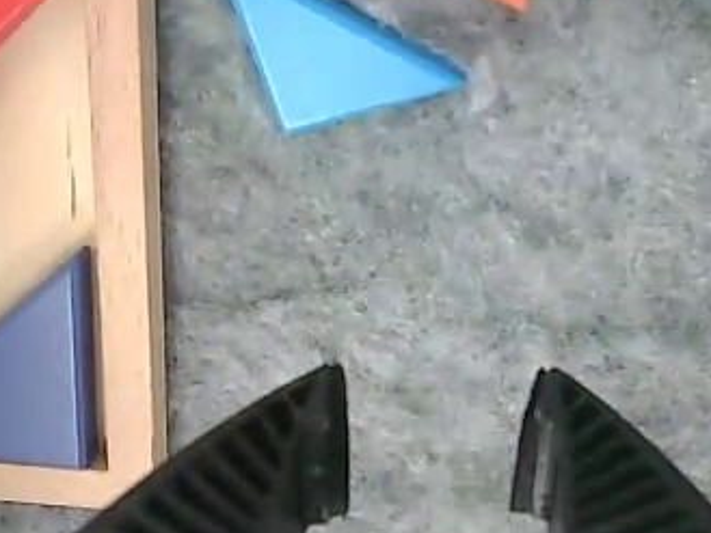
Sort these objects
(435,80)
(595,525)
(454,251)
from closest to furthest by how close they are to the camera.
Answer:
(595,525)
(435,80)
(454,251)

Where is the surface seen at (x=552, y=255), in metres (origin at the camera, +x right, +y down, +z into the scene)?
(0.038, -0.002, 0.186)

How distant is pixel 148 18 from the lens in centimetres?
17.4

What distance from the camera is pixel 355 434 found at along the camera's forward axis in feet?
0.673

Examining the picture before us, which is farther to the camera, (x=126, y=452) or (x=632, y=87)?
(x=126, y=452)

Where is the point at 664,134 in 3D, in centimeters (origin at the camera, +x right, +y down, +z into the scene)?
(5.7, -2.4, 17.6)

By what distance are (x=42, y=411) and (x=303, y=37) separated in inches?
3.66

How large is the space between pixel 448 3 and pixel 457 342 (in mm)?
67

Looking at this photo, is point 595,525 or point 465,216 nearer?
point 595,525

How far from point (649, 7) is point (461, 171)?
1.75 inches

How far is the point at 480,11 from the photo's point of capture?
0.170 meters

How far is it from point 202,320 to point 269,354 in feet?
0.050

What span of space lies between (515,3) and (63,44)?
0.267ft

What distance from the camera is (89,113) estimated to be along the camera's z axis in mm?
183

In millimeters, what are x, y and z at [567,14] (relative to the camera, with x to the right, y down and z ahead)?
(37, -45, 169)

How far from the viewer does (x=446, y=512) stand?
0.211m

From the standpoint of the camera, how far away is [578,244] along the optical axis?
7.29 inches

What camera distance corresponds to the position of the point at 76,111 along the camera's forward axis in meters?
0.183

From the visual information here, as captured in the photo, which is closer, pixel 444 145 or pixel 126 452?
pixel 444 145

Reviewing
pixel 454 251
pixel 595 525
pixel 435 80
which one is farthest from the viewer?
pixel 454 251

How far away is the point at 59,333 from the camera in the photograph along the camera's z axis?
0.635 ft

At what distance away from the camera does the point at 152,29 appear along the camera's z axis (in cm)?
17.5

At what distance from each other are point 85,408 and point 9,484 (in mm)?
27
